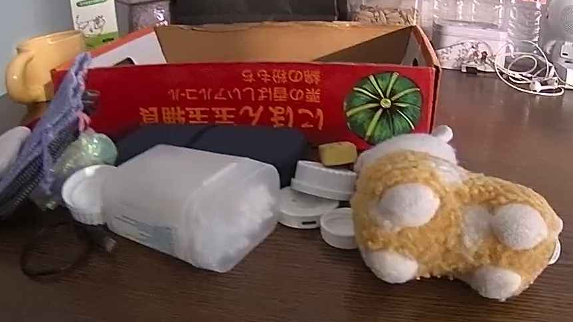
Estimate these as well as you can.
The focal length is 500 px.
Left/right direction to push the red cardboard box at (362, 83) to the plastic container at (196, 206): left.
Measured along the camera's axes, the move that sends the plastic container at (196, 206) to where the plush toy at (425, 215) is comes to 104 millimeters to the right, 4 millimeters down and 25 millimeters back.
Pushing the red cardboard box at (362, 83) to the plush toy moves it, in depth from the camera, closer
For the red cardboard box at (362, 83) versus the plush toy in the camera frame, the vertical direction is up.
